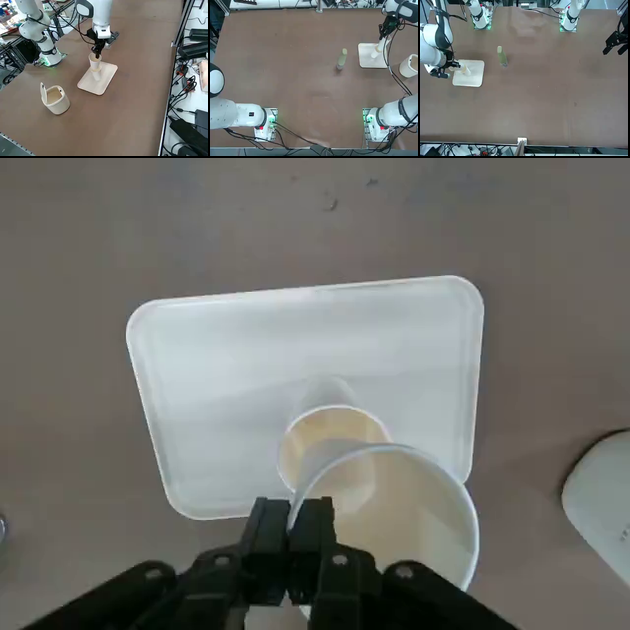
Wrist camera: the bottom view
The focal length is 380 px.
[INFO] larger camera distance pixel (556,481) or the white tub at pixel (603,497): pixel (556,481)
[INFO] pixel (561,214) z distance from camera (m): 0.310
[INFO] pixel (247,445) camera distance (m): 0.366
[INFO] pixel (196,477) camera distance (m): 0.376
